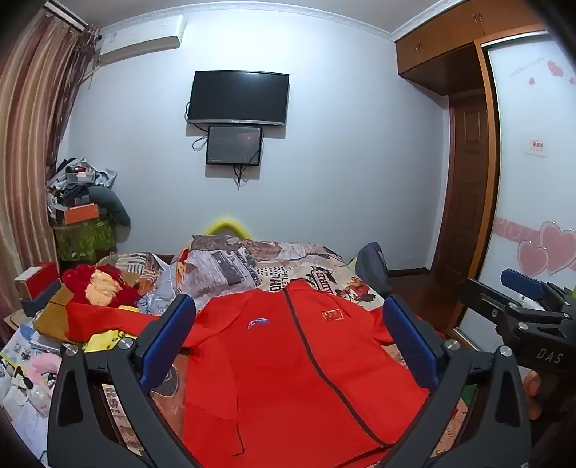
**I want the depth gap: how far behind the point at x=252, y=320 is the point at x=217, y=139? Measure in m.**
Approximately 0.83 m

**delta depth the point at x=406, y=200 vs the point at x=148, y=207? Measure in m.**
Approximately 0.41 m

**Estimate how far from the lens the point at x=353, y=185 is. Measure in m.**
Approximately 1.74 m

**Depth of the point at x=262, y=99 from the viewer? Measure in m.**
Approximately 1.37 m

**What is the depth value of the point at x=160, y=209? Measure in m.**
Approximately 1.50 m

